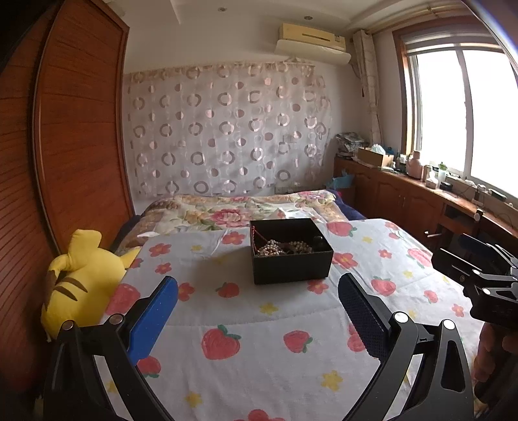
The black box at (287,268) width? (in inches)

About 5.4 in.

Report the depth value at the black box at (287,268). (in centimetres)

About 29.8 cm.

